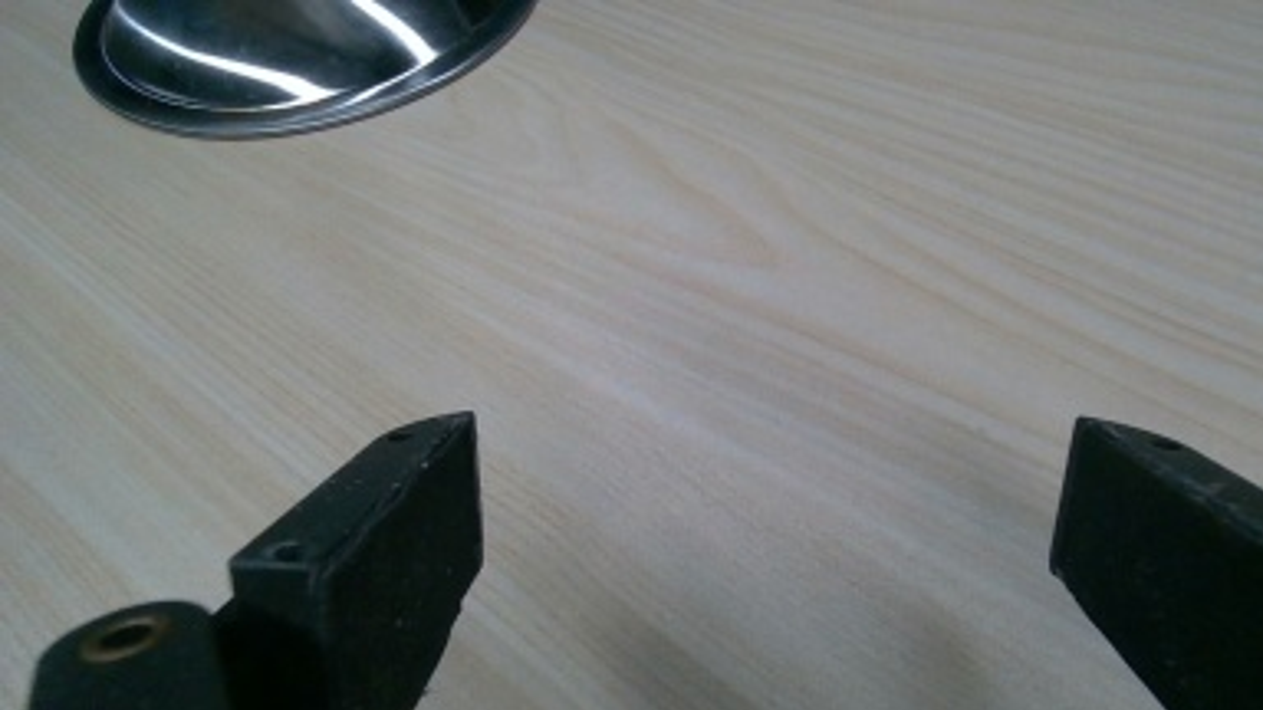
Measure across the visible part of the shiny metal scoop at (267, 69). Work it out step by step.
Physical span: about 12.0 cm
Endpoints: (77, 69), (471, 69)
Apparent span = 471 - 77 = 394 px
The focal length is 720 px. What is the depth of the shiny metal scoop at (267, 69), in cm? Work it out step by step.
Depth = focal length * physical span / apparent span = 720 * 12.0 / 394 = 21.9 cm
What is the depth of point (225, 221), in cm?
18.1
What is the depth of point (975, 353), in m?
0.151
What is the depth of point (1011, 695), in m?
0.114
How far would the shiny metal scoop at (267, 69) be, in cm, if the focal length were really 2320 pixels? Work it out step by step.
Depth = focal length * physical span / apparent span = 2320 * 12.0 / 394 = 70.7 cm
